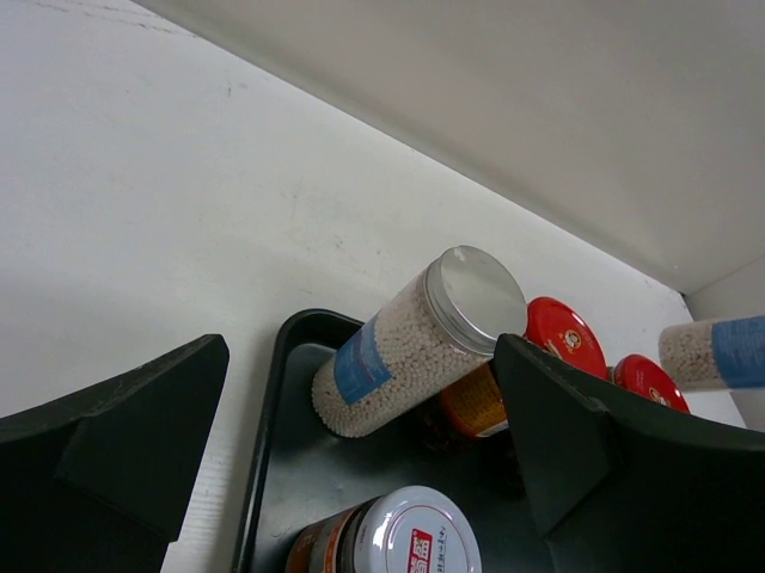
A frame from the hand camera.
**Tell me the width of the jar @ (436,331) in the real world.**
Just about 5.6 cm.

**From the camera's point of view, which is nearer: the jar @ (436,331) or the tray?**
The jar, I think.

